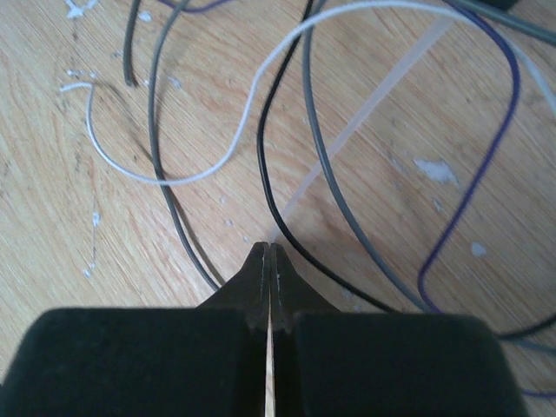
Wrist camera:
what's the real distance the surface at (380, 74) to the surface at (276, 20)
Roughly is fine.
Answer:
5cm
What's the depth of the surface at (266, 69) in this frame? Roughly is fine.
Answer:
16cm
Now find how far the surface at (525, 108) is from the surface at (217, 147). Roughly is fine.
Answer:
13cm
